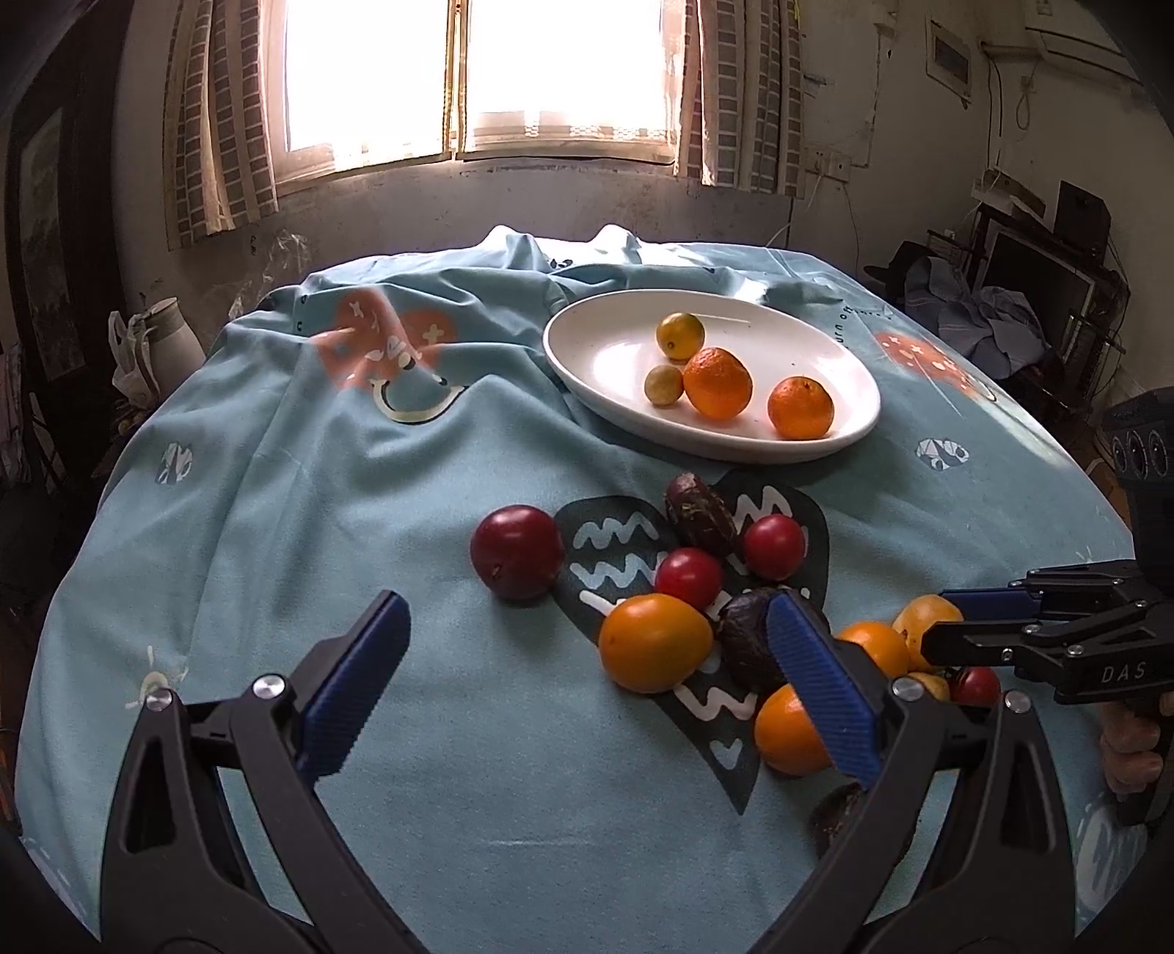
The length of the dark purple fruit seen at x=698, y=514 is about 4 cm.
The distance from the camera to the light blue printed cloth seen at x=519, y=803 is 12 cm.
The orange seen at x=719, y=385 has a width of 5 cm.
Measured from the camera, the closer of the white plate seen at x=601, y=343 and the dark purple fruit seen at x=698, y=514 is the dark purple fruit.
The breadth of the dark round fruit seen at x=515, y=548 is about 4 cm.
